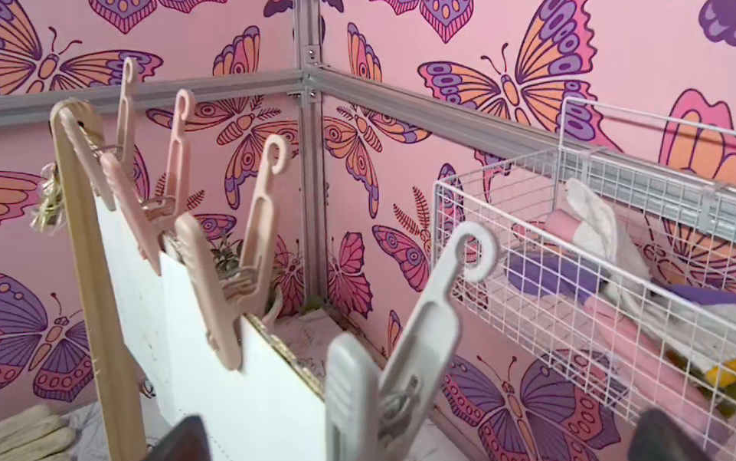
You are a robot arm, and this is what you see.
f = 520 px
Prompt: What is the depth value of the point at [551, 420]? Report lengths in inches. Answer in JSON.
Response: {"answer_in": 23.5}

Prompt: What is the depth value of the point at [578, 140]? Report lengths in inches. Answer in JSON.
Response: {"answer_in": 18.3}

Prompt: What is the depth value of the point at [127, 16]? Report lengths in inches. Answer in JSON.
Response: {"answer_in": 27.7}

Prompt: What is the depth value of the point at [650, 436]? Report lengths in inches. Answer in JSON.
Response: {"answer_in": 3.6}

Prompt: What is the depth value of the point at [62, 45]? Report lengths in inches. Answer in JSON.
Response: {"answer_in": 26.8}

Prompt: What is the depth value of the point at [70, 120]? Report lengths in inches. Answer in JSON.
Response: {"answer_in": 13.0}

